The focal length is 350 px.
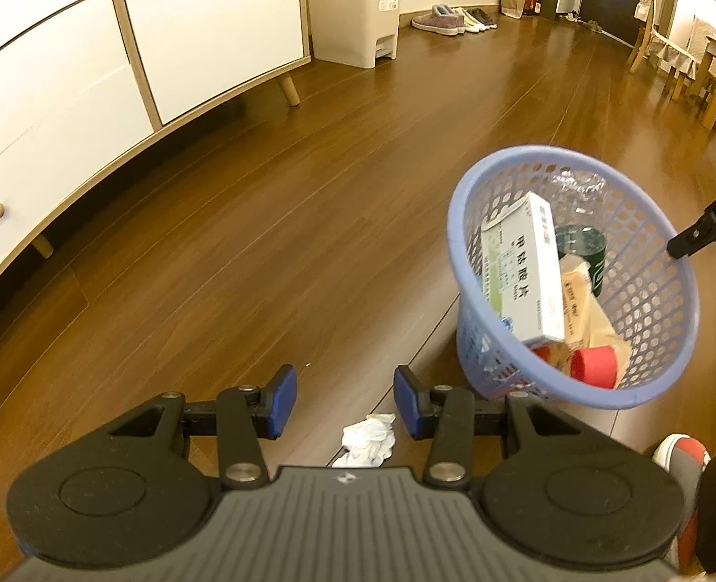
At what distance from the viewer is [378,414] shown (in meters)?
0.356

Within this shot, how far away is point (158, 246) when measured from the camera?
49.5 centimetres

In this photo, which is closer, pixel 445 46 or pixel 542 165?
pixel 542 165

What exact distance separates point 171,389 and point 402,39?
55.13 inches

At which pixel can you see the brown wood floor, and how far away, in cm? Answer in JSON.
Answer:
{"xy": [272, 215], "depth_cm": 52.6}

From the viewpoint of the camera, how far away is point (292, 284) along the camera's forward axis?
45.3 cm

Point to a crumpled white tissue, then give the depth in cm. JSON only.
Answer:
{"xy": [369, 440], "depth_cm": 33.2}

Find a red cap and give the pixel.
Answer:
[592,367]

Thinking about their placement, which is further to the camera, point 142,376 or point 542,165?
point 142,376

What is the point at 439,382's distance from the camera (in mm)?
379

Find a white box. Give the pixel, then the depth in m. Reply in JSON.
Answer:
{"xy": [532, 271], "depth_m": 0.237}

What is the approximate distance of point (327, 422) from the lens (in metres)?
0.353

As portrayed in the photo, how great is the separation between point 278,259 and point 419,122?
465 millimetres

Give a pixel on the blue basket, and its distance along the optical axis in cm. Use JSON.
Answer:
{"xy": [457, 215], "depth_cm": 24.9}

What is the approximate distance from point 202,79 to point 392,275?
1.621 ft

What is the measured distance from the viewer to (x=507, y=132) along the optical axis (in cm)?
69.3

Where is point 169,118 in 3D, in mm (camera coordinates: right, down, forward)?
(-335, -308, 498)

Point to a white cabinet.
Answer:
(67, 108)

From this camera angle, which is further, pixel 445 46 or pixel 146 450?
pixel 445 46

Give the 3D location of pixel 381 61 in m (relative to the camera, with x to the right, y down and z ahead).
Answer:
(0.078, -0.729, 0.931)

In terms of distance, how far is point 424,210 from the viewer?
53.1 centimetres

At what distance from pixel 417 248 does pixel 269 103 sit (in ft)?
1.878

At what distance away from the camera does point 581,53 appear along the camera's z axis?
4.576 feet
